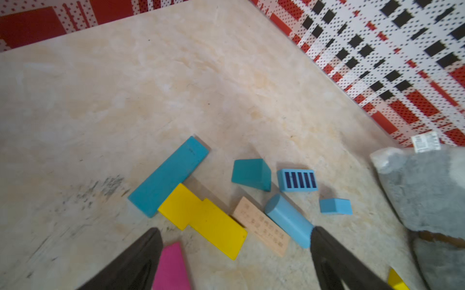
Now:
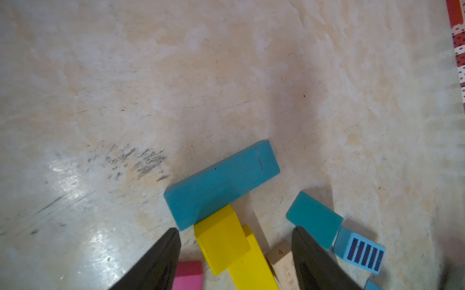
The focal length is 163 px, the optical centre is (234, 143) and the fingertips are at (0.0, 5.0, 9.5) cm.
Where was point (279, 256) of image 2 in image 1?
[235, 207]
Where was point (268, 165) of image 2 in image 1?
[198, 150]
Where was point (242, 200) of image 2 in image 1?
[192, 183]
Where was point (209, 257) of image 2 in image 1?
[173, 219]
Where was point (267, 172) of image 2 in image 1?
[199, 155]
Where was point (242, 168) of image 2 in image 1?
[179, 158]
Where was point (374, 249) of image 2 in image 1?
[304, 174]
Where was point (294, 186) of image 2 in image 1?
[228, 159]
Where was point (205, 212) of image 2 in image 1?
[163, 196]
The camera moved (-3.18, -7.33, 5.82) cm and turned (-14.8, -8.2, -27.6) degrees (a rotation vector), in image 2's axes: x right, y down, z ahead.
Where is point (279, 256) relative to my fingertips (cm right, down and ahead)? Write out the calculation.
In image 1: (235, 207)
Lens distortion: small
Corrected for the turn = (235, 207) rotated by (14.8, 8.2, 27.6) degrees = (238, 162)
Disparity in y = 162 - 256 = -94 px
Pixels from centre = 162 - 143 = 19 px
Depth = (focal length * move down - pixels from centre * move ahead) / disparity = (163 * (-7.33) - 19 * 5.82) / (-94) = (-1194.79 - 110.58) / (-94) = -1305.37 / (-94) = 13.9 cm
Right of the camera: about 3.8 cm
Down from the camera: about 9.0 cm
Offset = (right, down, depth) - fingertips = (3.8, 9.0, 13.9) - (0.0, 5.0, 9.5) = (3.8, 4.0, 4.4) cm
Between the fingers? no
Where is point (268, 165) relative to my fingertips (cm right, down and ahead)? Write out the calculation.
In image 1: (198, 150)
Lens distortion: small
Corrected for the turn = (198, 150) rotated by (14.8, 8.2, 27.6) degrees = (231, 97)
Disparity in y = 97 - 165 = -68 px
Pixels from centre = 97 - 143 = -46 px
Depth = (focal length * move down - pixels from centre * move ahead) / disparity = (163 * (-7.33) - (-46) * 5.82) / (-68) = (-1194.79 - (-267.72)) / (-68) = -927.07 / (-68) = 13.6 cm
Right of the camera = (x - centre x) * depth / focal length = (268 - 234) * 13.6 / 163 = 2.8 cm
Down from the camera = (y - centre y) * depth / focal length = (165 - 143) * 13.6 / 163 = 1.8 cm
Offset = (right, down, depth) - fingertips = (2.8, 1.8, 13.6) - (0.0, 5.0, 9.5) = (2.8, -3.2, 4.1) cm
Between the fingers? no
